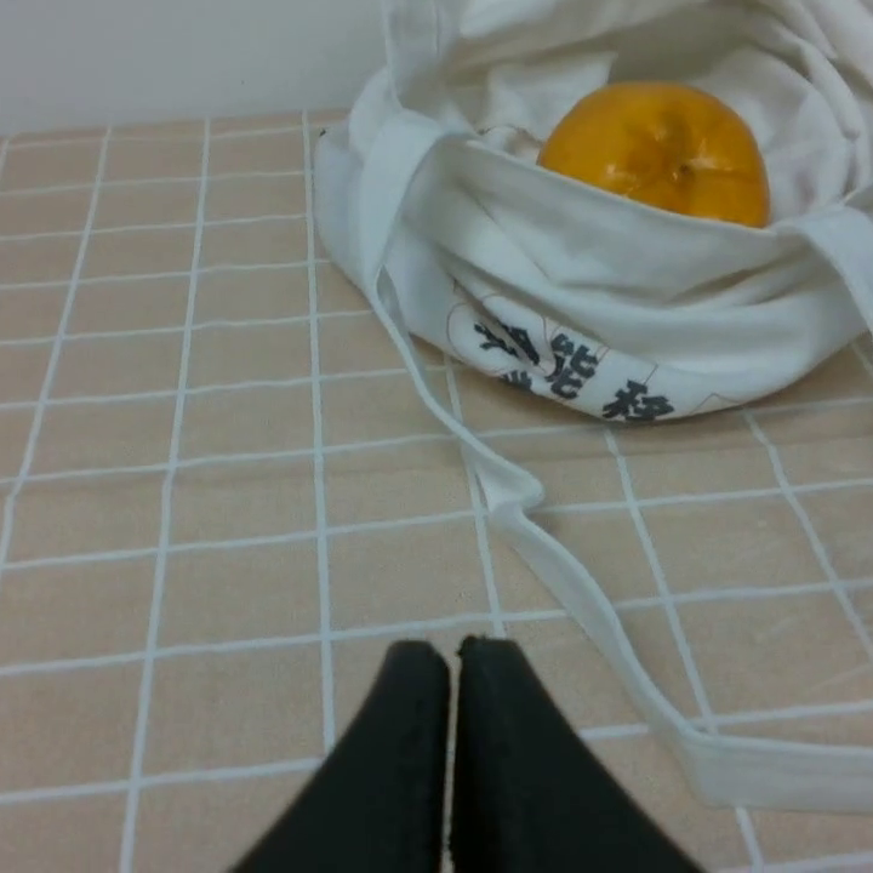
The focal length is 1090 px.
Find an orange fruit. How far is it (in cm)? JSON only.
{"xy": [655, 153], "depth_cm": 34.8}
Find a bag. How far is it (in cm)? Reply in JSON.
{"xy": [620, 304], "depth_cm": 33.4}
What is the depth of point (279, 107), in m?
0.557
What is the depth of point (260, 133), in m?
0.531
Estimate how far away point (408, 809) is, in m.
0.081
